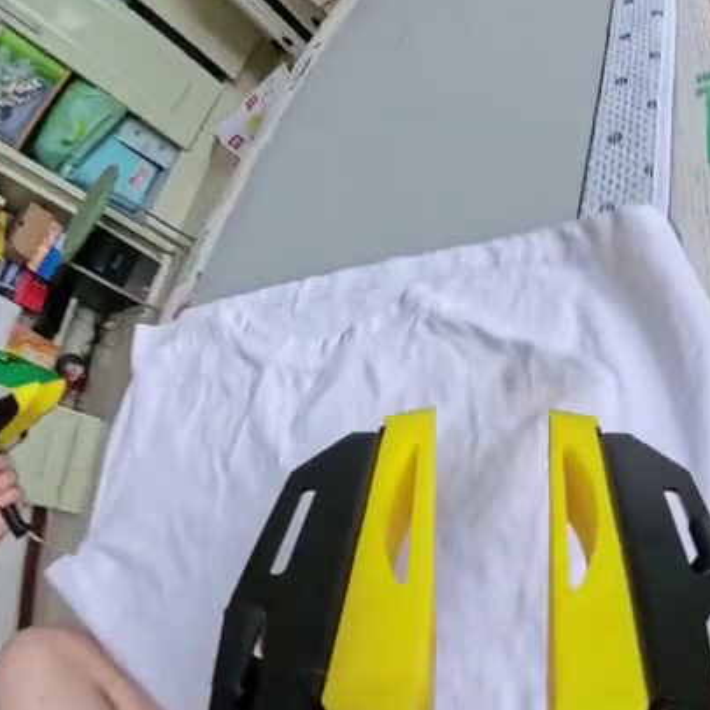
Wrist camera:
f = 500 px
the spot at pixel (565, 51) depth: 0.40 m
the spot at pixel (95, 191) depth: 1.82 m
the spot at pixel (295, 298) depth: 0.47 m
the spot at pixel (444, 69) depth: 0.52 m
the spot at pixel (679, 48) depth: 0.33 m
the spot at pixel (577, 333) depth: 0.28 m
